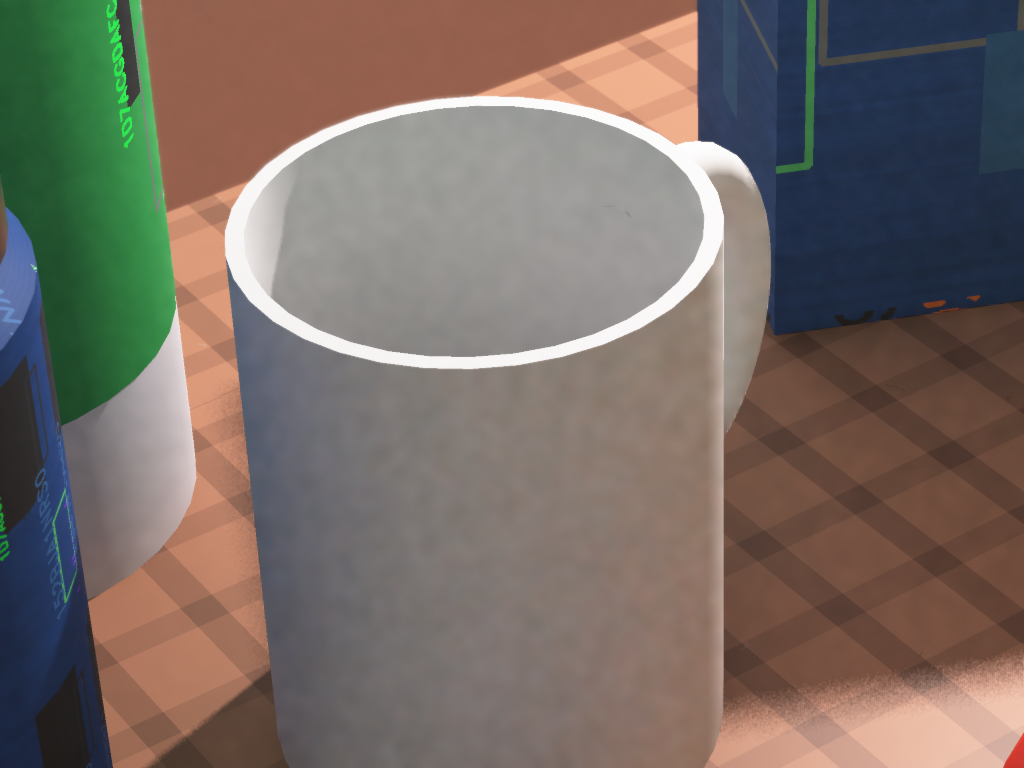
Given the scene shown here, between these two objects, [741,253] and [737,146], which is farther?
[737,146]

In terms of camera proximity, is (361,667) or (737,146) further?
(737,146)

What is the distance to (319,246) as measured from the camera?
1.739 feet

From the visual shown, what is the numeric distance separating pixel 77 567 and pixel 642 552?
0.088 m

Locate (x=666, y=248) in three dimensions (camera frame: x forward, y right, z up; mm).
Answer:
(524, 26, 22)

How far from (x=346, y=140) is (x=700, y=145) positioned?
2.44 inches

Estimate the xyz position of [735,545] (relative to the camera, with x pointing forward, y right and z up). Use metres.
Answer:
(0.591, 0.042, -0.030)

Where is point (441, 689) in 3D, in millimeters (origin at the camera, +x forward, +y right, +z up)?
(504, -11, -49)

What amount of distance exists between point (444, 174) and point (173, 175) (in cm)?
186.4

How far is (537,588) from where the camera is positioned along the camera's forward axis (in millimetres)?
492

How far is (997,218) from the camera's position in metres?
0.638

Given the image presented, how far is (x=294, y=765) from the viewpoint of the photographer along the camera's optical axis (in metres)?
0.542

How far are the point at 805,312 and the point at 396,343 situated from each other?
12.1 cm

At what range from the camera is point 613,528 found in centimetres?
49.2

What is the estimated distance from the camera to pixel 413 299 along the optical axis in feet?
1.798

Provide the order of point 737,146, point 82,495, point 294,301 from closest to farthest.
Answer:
point 294,301
point 82,495
point 737,146

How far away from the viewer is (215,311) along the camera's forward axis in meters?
0.660

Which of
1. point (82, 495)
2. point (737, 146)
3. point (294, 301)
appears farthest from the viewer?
point (737, 146)

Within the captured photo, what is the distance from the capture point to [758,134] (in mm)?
632

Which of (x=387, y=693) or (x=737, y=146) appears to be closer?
(x=387, y=693)

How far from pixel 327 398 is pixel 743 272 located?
111 millimetres

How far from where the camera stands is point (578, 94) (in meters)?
0.726

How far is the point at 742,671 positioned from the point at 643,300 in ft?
0.237
